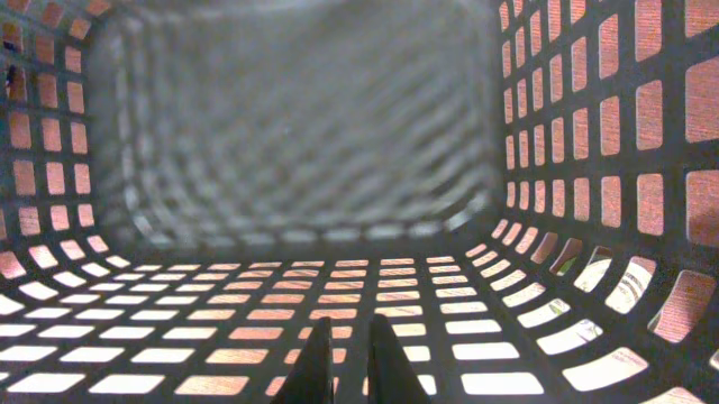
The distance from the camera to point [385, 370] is 6.7 cm.
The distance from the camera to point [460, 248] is 30.8 cm.
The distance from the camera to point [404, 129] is 31.5 cm.
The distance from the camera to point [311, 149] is 32.5 cm.
